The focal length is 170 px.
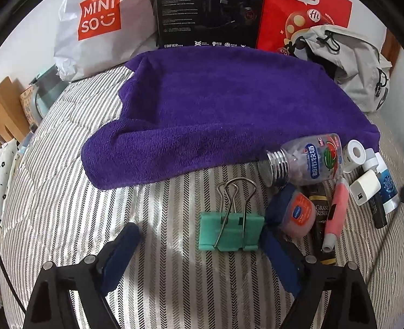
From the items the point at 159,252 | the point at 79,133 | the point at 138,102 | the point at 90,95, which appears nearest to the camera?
the point at 159,252

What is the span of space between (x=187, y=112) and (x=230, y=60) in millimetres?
154

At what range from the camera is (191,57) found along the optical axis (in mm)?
231

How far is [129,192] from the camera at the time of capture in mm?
126

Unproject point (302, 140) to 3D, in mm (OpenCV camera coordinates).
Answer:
(78, -21, 112)

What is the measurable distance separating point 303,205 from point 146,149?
11.6 cm

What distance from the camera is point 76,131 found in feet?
0.562

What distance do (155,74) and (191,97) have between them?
7.4 centimetres

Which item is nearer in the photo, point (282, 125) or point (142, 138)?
point (142, 138)

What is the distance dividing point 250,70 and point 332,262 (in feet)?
0.932

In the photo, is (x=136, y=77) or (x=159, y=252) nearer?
(x=159, y=252)

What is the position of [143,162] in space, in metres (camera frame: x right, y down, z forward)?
(-0.042, -0.002, 0.114)

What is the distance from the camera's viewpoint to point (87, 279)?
0.149 feet

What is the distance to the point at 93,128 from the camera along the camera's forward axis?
173 millimetres

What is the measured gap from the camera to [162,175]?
5.01 inches

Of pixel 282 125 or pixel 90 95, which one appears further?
pixel 90 95

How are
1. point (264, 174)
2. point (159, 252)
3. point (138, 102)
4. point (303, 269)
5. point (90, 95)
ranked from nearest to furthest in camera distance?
point (303, 269)
point (159, 252)
point (264, 174)
point (138, 102)
point (90, 95)

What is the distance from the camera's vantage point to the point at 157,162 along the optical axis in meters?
0.118

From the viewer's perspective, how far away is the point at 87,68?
0.792 feet

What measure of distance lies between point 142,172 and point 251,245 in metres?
0.094

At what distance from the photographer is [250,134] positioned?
118mm

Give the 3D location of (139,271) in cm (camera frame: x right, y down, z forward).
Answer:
(-4.4, 7.3, 9.2)

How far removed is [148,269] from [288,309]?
10.7 cm
